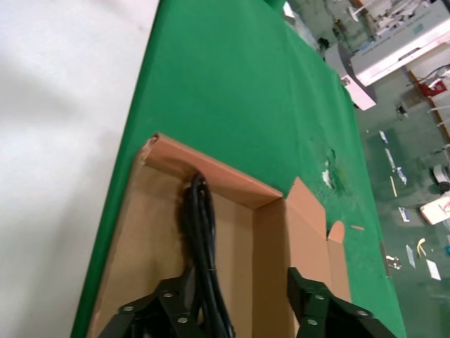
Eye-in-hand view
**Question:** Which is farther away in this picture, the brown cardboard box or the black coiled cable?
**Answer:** the brown cardboard box

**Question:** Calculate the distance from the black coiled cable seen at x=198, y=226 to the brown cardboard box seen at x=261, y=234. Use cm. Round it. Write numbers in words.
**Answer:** ten centimetres

